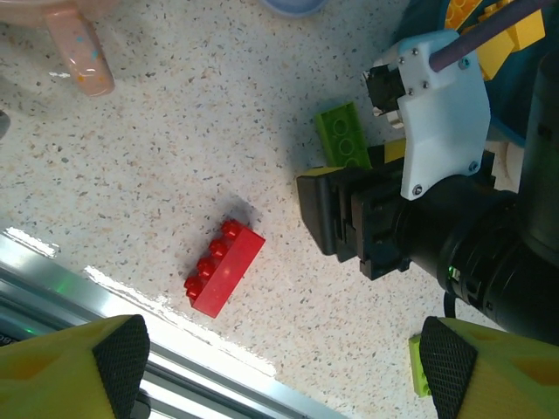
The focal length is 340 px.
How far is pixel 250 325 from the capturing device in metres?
0.27

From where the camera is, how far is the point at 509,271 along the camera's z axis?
138mm

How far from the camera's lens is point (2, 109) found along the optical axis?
0.20 m

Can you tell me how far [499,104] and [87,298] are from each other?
389mm

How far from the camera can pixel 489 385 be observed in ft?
0.21

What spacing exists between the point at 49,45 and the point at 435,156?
9.06 inches

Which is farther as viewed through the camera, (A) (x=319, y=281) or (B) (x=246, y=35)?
(A) (x=319, y=281)

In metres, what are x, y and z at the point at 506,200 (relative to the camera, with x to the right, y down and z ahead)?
(0.105, -0.004, 0.155)

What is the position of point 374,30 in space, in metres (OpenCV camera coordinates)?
(0.077, -0.145, 0.274)

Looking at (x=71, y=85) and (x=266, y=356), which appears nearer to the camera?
(x=71, y=85)

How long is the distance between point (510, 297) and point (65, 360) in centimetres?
15.4

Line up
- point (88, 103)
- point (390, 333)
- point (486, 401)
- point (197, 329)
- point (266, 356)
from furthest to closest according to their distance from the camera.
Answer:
point (390, 333) → point (266, 356) → point (197, 329) → point (88, 103) → point (486, 401)

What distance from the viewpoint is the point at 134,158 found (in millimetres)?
226

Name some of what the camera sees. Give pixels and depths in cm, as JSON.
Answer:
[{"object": "red brick", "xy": [223, 269], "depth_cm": 22.6}]

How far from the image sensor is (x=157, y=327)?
249mm

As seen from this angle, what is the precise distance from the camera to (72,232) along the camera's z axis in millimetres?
220

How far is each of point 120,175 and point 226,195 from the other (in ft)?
0.24

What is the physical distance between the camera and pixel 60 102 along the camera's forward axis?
0.680ft
